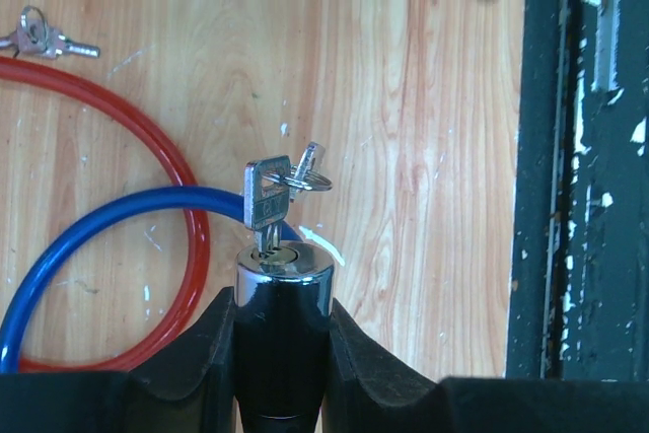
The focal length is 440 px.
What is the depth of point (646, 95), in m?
0.252
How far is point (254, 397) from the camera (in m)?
0.110
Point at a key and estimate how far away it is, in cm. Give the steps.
Location: (265, 195)
Opposite edges: (267, 158), (267, 255)
Apparent size = 255 - 158 = 97 px
Physical size ≈ 2.3 cm
Depth = focal length × physical size / apparent size = 440 × 2.3 / 97 = 10.4 cm
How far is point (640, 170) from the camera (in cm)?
25.2
